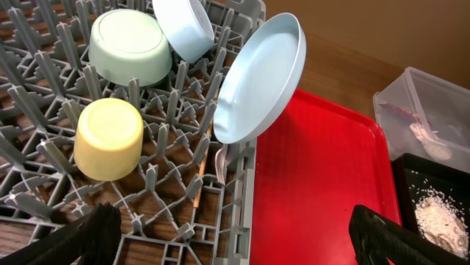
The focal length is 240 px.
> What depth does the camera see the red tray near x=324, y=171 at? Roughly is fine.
17 inches
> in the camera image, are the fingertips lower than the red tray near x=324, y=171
yes
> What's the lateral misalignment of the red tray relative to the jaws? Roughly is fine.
6 inches to the right
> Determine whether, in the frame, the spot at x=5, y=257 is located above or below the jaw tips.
below
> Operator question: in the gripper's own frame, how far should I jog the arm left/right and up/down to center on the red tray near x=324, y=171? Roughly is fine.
6 inches to the right, then 7 inches down
